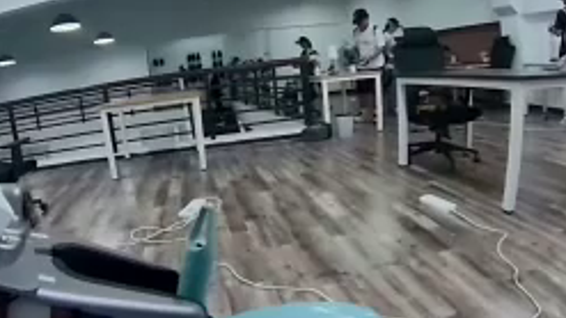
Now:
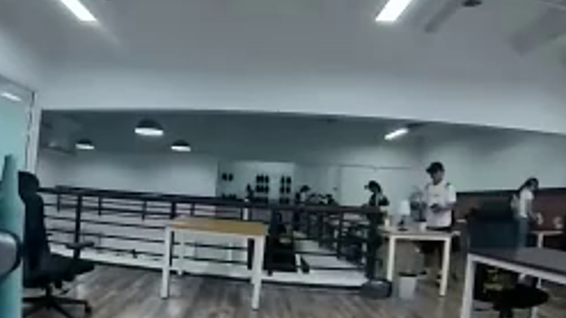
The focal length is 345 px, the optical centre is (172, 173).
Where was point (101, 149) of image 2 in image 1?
[24, 61]
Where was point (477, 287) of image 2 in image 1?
[411, 109]
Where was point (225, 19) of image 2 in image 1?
out of view
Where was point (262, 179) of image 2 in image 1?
[193, 58]
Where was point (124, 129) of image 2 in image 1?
[40, 31]
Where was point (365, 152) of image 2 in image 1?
[290, 13]
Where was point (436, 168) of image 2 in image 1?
[361, 15]
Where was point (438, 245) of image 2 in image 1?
[370, 84]
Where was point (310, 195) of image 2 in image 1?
[242, 62]
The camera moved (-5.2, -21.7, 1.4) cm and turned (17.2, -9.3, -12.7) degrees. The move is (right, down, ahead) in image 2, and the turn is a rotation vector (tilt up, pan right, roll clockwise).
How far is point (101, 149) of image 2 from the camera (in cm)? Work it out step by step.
Same point in image 1: (24, 61)
Lens distortion: too large to triangulate
Estimated depth ≈ 542.2 cm
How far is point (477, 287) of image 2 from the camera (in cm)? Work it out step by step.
Same point in image 1: (411, 109)
Lens distortion: too large to triangulate
Estimated depth ≈ 207.2 cm
